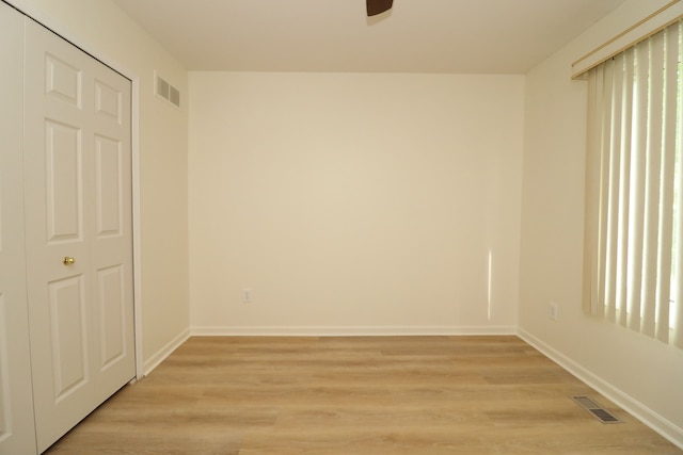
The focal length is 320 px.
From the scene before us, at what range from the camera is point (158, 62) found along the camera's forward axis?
2633mm

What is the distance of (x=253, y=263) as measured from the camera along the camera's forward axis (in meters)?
3.26

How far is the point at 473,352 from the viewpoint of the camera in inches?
114

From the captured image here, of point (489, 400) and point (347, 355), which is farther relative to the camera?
point (347, 355)

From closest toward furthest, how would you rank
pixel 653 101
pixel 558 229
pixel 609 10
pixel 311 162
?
pixel 653 101 < pixel 609 10 < pixel 558 229 < pixel 311 162

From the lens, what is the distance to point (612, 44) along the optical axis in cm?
209

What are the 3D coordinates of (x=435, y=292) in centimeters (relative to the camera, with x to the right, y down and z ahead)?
(98, 68, 330)

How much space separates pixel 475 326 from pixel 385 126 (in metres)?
2.27

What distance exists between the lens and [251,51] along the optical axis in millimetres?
2760

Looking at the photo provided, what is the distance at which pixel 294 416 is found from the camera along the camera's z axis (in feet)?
6.47

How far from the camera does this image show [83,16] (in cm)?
187

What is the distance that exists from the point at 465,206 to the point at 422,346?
1470mm

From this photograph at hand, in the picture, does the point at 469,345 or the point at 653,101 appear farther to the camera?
the point at 469,345

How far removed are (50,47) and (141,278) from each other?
153cm

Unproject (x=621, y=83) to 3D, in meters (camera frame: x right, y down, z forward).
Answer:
(1.84, -0.95, 2.09)

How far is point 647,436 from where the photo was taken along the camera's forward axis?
181 cm

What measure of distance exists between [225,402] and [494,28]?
10.9ft

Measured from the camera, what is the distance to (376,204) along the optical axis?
326 centimetres

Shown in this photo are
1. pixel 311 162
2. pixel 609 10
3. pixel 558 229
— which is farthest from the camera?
pixel 311 162

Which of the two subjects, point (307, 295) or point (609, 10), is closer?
point (609, 10)

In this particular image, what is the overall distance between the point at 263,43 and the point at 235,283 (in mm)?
2237

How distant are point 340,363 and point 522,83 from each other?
324 centimetres

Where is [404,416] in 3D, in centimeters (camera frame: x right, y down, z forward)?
(39, 117, 197)
